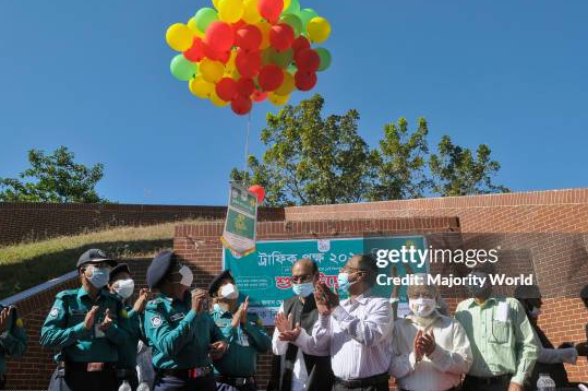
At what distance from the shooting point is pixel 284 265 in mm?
8262

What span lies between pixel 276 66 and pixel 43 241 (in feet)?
35.0

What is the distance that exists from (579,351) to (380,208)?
918cm

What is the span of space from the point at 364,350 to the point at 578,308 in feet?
14.3

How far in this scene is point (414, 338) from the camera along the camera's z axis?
435cm

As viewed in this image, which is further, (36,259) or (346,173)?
(346,173)

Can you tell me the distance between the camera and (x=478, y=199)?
11402 mm

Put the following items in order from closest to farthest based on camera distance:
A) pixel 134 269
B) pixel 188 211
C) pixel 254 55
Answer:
1. pixel 254 55
2. pixel 134 269
3. pixel 188 211

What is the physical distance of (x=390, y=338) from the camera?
4.10m

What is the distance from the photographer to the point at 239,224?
6.54 m

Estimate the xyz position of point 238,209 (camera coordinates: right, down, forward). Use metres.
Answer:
(-0.63, 0.15, 6.47)

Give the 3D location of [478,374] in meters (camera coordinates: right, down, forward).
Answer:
(1.40, 1.36, 4.32)

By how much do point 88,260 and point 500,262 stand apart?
3.87 m

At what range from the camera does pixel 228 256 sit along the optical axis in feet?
27.9

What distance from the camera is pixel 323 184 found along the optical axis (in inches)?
857

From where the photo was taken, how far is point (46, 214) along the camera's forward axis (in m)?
17.8

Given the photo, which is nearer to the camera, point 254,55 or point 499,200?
point 254,55

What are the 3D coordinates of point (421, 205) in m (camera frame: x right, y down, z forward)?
(2.98, 0.24, 13.23)

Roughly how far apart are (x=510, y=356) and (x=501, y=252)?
6.49ft

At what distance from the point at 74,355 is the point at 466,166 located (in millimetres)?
21737

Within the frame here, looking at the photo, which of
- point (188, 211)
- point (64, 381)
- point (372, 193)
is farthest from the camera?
point (372, 193)

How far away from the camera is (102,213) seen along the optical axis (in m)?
18.2
